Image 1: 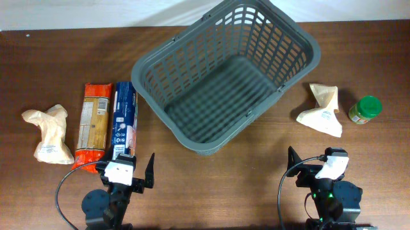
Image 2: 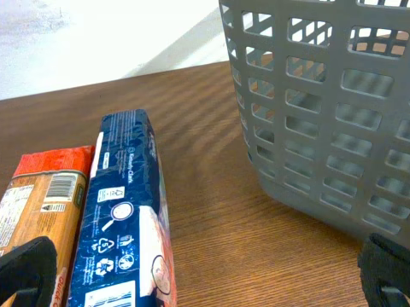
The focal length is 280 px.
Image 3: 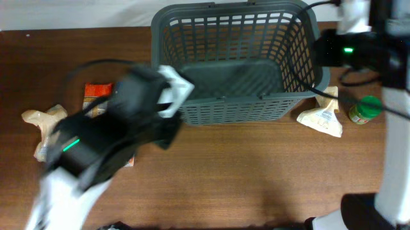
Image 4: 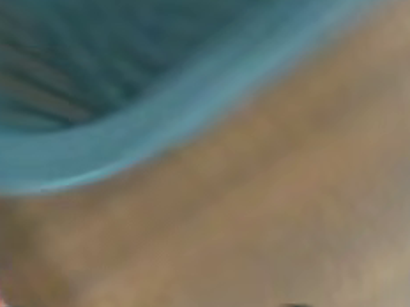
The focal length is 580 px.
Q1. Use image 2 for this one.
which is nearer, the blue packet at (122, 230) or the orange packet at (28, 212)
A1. The blue packet

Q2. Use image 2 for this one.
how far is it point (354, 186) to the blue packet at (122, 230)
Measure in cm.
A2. 17.6 centimeters

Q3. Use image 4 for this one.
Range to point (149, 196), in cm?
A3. 45.0 centimeters

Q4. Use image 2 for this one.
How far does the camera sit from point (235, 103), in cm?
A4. 46.4 centimeters

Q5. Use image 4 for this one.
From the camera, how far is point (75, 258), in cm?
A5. 44.7 centimeters

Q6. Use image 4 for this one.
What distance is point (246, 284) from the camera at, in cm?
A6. 43.7 centimeters

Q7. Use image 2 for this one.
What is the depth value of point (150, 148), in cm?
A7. 29.6 centimeters

